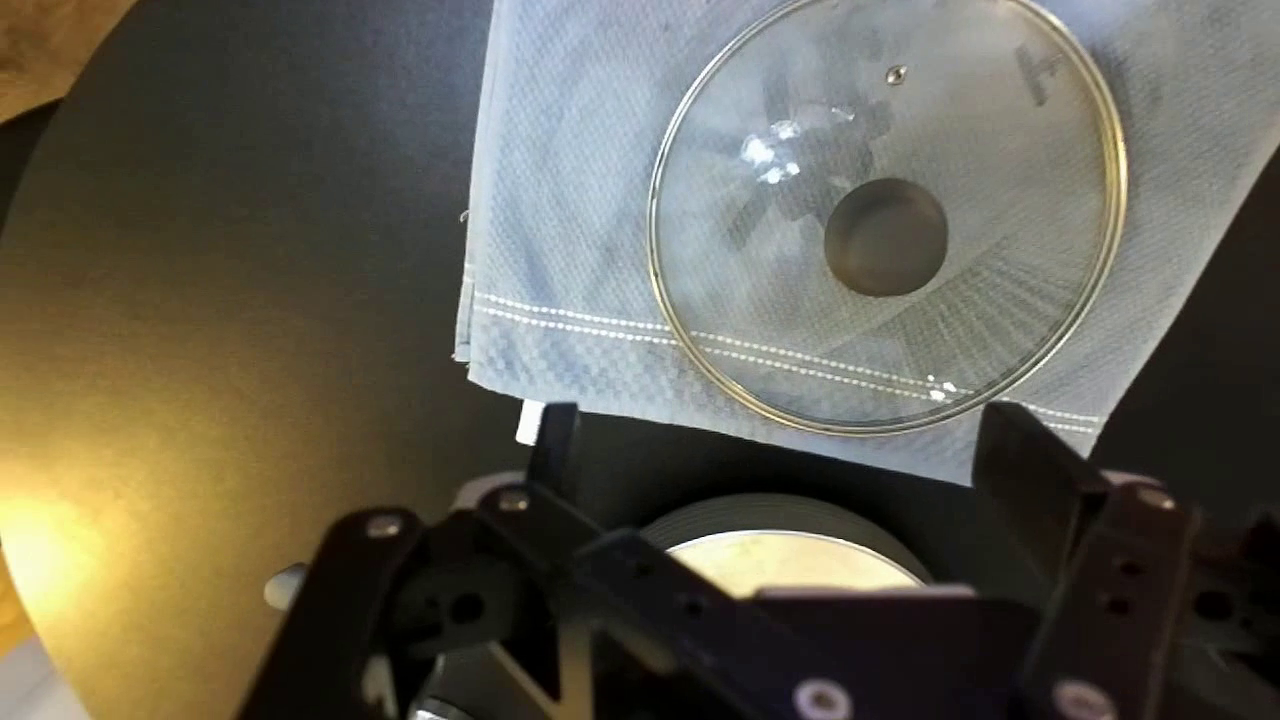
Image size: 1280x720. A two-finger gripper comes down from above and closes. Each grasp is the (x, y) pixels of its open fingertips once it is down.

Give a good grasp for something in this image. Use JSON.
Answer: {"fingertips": [[822, 288], [941, 174]]}

